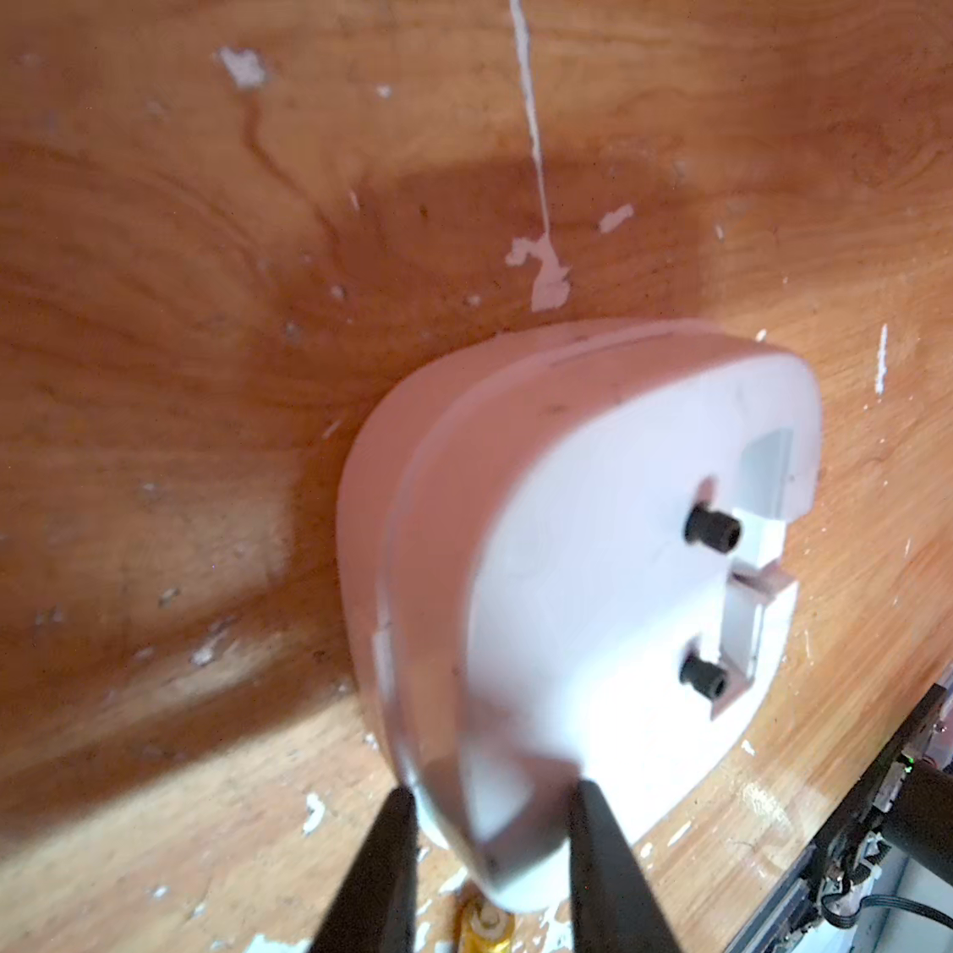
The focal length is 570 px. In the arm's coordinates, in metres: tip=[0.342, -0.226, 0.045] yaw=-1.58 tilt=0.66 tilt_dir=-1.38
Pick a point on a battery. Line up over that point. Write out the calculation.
Battery: at (473, 949)
Going straight down, the gripper lands at: (492, 813)
Gap right in the picture ≈ 0.013 m (as if seen from straight overhead; perspective puts the point's pixel left of the landing spot)
Gap up in the picture ≈ -0.073 m
Picture right, in the arm's axes = (cos(yaw), sin(yaw)) = (cos(-1.58), sin(-1.58)) = (-0.009, -1.000)
Picture up, in the arm's axes = (-sin(yaw), cos(yaw)) = (1.000, -0.009)
Move = gap right × picture right + gap up × picture up = 0.013 × (-0.009, -1.000) + (-0.073) × (1.000, -0.009) = (-0.073, -0.012) m
New position = tip + move = (0.342, -0.226) + (-0.073, -0.012) = (0.269, -0.238) m
Distance to move = √((-0.073)² + (-0.012)²) = 0.074 m
Already lined up (within 0.02 m)? 0.074 ≥ 0.02, so no
